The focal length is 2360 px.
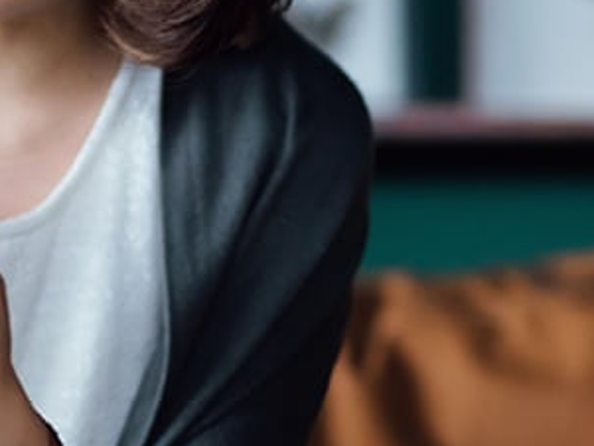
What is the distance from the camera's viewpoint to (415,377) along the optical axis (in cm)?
203

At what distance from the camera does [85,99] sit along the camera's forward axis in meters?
1.24

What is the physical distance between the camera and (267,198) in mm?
1226

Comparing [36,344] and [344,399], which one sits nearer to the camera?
[36,344]

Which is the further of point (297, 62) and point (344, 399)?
point (344, 399)

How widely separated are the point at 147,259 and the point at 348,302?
13cm

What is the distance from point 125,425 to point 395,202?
1.47 m

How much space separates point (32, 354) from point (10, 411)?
9.9 inches

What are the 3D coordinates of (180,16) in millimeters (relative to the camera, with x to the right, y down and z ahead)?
(-57, -100, 1145)

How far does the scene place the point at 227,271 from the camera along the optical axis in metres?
1.22

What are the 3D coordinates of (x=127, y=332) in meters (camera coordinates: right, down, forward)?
(-0.09, 0.06, 1.24)

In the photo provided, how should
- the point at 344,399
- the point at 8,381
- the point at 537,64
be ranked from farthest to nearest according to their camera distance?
the point at 537,64
the point at 344,399
the point at 8,381

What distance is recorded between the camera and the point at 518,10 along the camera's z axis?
103 inches

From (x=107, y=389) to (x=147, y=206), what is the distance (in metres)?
0.10

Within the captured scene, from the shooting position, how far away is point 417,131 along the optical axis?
2.46m

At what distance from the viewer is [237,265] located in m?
1.23

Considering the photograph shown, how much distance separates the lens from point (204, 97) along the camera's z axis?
1243mm

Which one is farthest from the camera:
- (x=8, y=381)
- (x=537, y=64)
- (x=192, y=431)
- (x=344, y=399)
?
(x=537, y=64)

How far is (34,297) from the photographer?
1.23 meters

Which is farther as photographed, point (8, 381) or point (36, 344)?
point (36, 344)

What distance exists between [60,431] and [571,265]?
101 cm

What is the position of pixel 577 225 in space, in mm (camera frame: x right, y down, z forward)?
(316, 3, 2705)

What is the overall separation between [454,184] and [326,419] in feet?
2.41
